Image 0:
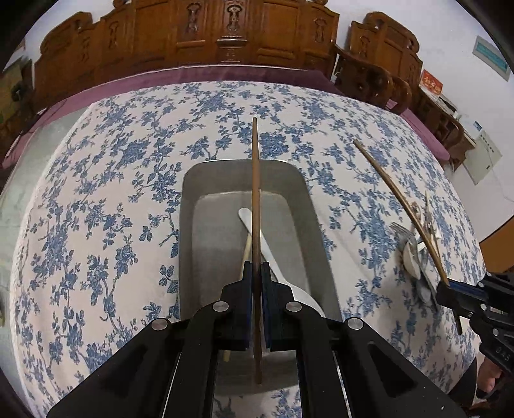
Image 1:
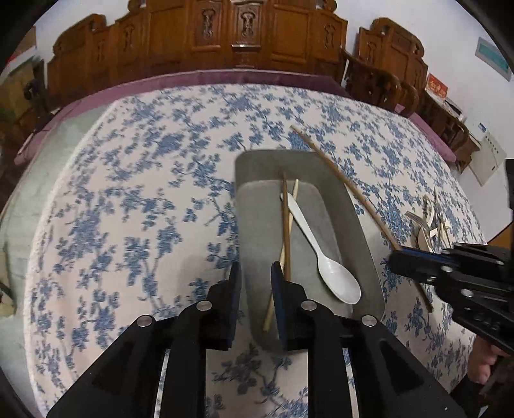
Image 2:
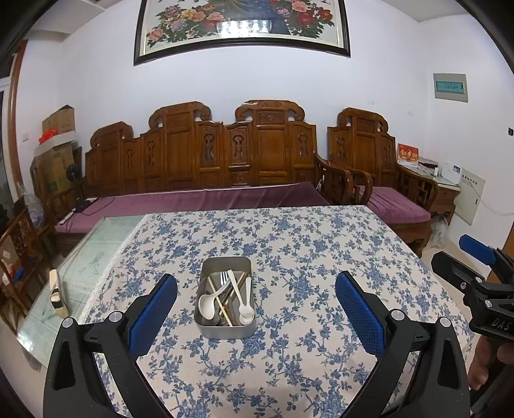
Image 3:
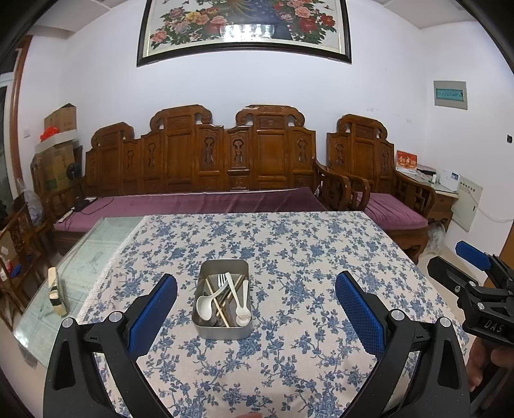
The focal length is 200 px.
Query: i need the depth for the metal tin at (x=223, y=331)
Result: 0.335 metres or so.
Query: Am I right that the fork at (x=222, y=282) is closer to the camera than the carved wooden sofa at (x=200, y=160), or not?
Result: yes
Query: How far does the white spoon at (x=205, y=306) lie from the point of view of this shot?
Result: It's about 0.406 metres away.
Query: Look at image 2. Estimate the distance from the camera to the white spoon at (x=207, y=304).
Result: 0.404 metres.
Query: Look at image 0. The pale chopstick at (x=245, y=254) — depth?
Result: I'd estimate 0.203 metres.
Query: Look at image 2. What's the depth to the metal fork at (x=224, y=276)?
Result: 0.497 metres from the camera.
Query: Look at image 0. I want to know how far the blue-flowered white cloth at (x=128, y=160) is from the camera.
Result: About 0.250 metres from the camera.
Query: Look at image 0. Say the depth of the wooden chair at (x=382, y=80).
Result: Approximately 0.516 metres.
